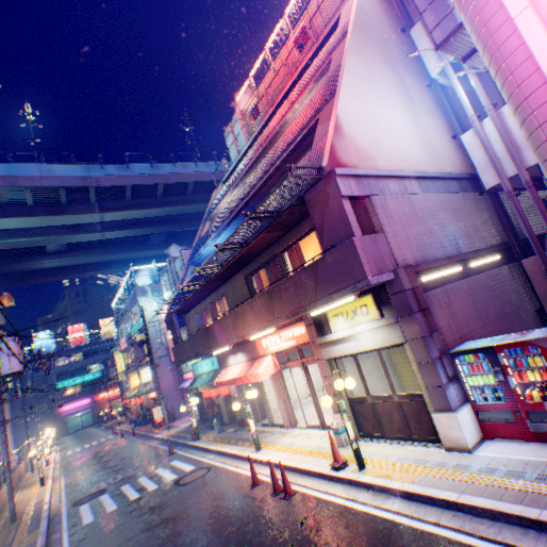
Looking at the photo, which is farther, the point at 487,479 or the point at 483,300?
the point at 483,300

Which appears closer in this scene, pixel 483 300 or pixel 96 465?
pixel 483 300

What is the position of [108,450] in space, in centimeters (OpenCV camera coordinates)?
(-1311, 1407, 2933)

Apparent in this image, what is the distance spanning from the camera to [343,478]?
343 inches

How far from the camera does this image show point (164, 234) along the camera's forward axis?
188 feet

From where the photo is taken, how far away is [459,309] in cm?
928

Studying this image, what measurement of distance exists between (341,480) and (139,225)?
4377 centimetres

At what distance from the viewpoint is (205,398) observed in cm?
2218

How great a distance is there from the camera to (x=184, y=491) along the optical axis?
500 inches

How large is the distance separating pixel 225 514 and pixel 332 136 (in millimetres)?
10572

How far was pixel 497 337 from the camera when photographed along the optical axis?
7.73m

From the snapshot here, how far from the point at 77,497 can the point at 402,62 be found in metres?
24.2

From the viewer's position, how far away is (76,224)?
142 ft

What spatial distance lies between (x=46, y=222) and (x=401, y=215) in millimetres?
40116

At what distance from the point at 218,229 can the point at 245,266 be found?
4.71 meters

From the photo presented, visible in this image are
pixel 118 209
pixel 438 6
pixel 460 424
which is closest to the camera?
pixel 460 424

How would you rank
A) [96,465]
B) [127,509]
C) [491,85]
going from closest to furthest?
1. [127,509]
2. [491,85]
3. [96,465]

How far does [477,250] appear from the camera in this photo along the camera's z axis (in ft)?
35.0

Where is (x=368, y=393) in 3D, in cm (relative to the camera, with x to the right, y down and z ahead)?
(286, 353, 1015)

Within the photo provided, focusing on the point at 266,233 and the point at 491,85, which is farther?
the point at 491,85

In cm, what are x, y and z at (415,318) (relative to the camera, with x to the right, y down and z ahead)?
(348, 109, 813)

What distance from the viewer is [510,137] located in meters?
9.80

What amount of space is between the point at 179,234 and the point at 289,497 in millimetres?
54873
